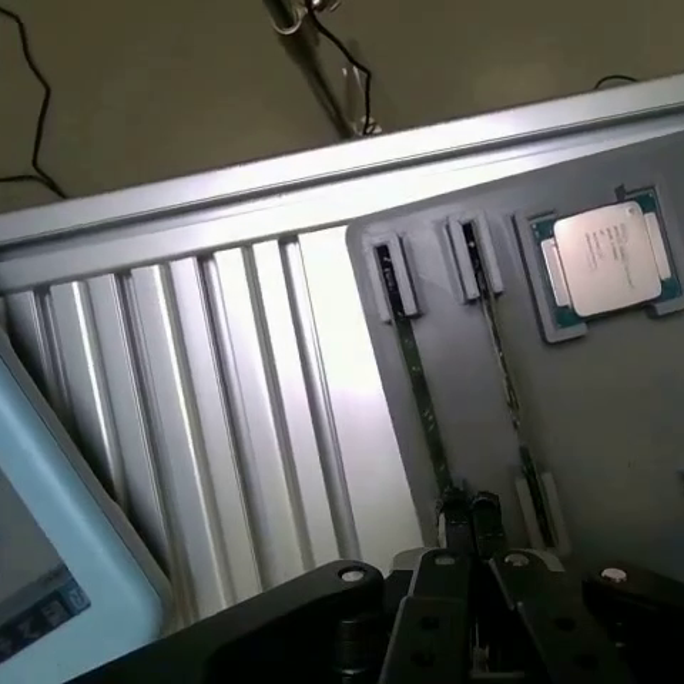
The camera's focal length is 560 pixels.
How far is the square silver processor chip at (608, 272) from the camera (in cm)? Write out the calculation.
Actual size ~ 4.1 cm
Edges: (591, 211), (619, 307)
Size in pixels = sqrt((619 - 591)**2 + (307 - 211)**2) = 100 px
Distance = focal length * actual size / size in pixels = 560 * 4.1 / 100 = 23.0 cm
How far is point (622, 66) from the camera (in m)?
1.069
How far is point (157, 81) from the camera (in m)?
1.104
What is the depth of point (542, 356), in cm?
24.4
